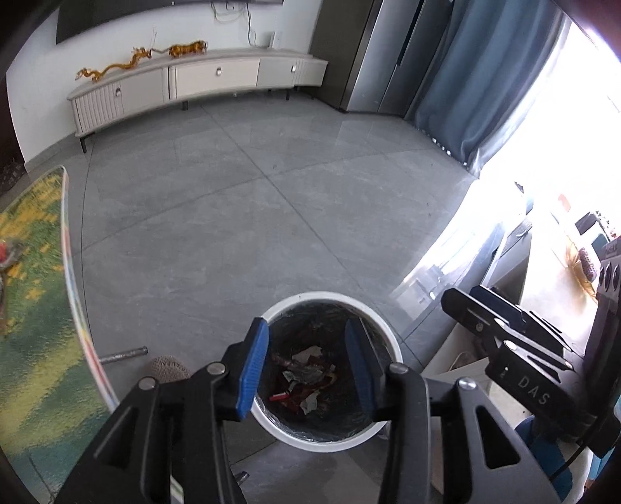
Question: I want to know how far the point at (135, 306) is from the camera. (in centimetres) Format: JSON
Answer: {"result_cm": 52.6}

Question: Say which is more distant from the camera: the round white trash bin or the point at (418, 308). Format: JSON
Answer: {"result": "point at (418, 308)"}

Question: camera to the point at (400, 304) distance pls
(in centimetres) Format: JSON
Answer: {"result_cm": 72.6}

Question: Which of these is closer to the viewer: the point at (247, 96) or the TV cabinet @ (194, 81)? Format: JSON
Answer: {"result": "TV cabinet @ (194, 81)"}

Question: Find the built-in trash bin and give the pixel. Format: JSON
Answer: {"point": null}

